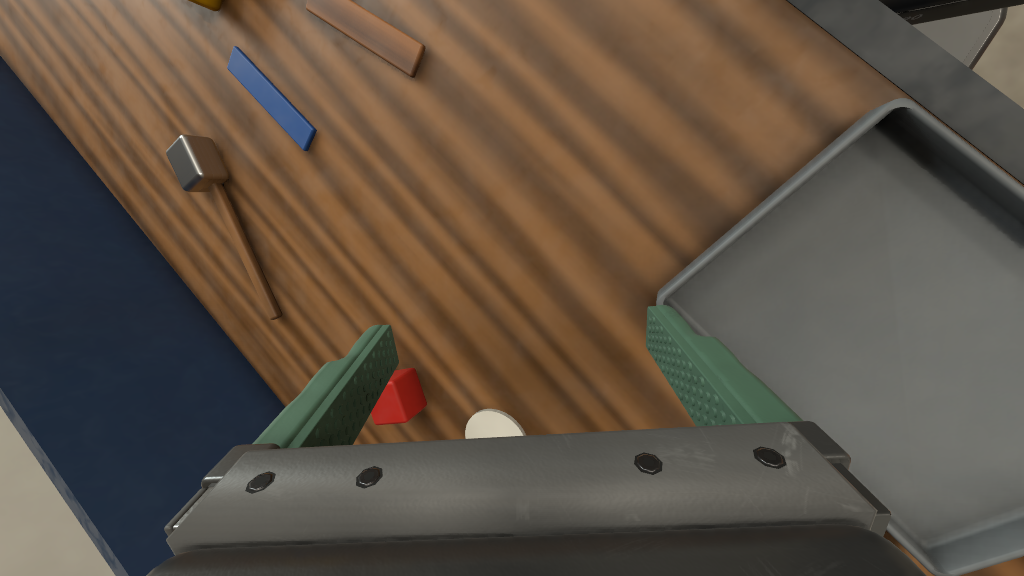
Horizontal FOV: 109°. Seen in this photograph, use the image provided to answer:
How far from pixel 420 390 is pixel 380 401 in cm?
5.4

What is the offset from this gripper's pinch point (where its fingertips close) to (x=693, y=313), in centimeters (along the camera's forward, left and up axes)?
(19.1, -17.2, -0.4)

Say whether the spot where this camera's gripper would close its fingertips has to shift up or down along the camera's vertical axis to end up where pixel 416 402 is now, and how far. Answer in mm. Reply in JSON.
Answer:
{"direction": "down", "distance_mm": 136}

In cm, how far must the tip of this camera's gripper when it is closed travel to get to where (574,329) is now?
26.1

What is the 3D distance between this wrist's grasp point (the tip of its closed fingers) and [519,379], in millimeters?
307

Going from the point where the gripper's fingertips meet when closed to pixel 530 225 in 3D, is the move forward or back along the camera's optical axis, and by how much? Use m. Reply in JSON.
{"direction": "forward", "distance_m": 0.244}

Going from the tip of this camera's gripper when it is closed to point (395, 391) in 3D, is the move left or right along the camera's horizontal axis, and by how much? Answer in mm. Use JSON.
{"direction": "left", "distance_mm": 154}

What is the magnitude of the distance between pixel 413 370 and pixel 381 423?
8.0cm

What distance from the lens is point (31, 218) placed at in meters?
0.610

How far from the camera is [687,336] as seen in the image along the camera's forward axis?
12.8cm

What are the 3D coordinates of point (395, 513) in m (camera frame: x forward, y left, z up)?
(0.060, 0.019, -0.037)

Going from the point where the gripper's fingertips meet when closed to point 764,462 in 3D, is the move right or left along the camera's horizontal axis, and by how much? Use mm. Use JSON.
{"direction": "right", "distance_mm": 40}

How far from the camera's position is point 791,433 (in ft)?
0.224

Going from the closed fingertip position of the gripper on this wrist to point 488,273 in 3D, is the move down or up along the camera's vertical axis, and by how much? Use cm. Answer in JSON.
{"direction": "up", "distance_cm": 3.8}

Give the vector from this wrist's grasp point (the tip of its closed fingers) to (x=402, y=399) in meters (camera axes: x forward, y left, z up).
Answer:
(0.318, 0.146, -0.125)

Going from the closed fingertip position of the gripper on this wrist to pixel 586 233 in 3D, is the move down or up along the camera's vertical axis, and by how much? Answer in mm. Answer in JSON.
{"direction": "up", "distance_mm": 78}

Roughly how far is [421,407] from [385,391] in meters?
0.057

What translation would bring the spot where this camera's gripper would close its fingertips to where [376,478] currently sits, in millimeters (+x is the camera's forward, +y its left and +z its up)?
(-96, 28, -14)

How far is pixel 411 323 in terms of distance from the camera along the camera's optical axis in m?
0.503

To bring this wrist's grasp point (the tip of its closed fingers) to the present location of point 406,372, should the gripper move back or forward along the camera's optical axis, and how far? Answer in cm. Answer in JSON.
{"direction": "forward", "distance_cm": 33.8}
